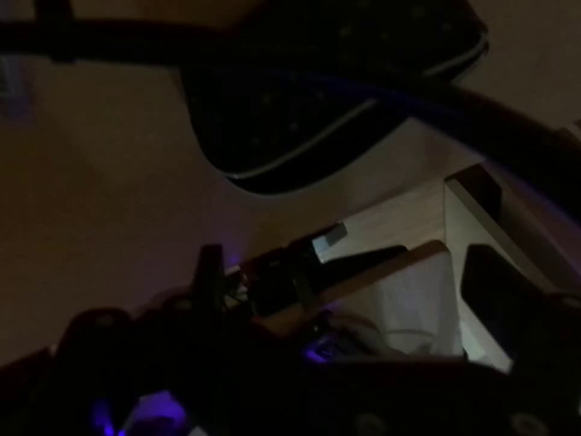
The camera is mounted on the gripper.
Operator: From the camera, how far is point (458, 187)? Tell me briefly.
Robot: Close to 63.9 inches.
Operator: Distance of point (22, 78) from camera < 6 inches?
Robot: No.
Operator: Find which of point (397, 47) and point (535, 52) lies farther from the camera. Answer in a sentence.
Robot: My answer is point (535, 52).
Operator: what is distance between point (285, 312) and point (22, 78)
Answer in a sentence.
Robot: It's about 14.8 inches.
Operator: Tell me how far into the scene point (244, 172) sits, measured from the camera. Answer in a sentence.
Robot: I'd say 10.8 inches.
